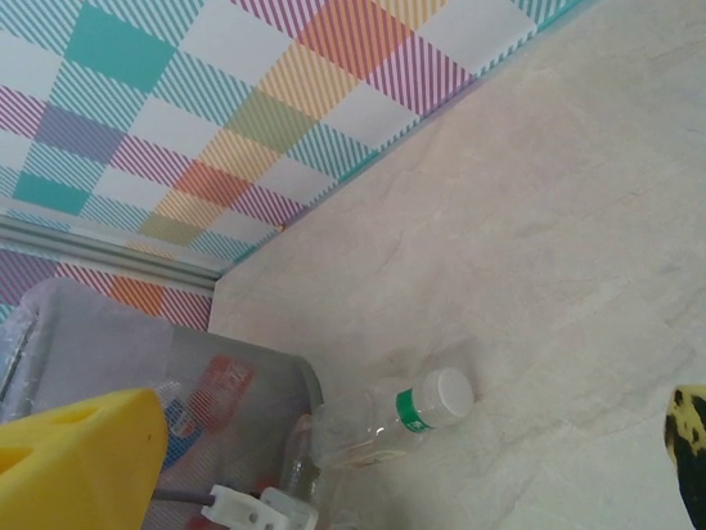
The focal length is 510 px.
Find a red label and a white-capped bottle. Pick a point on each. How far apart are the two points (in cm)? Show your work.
Red label: at (224, 382), depth ≈ 50.1 cm
White-capped bottle: at (378, 423), depth ≈ 42.1 cm
Difference in the image plane ≈ 15.8 cm
Depth difference = 50.1 - 42.1 = 8.0 cm
Straight-line distance = √(difference in the image plane² + depth difference²) = √(15.8² + 8.0²) = 17.7 cm
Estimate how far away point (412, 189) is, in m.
0.563
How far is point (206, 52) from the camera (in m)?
0.526
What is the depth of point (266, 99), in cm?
58.8
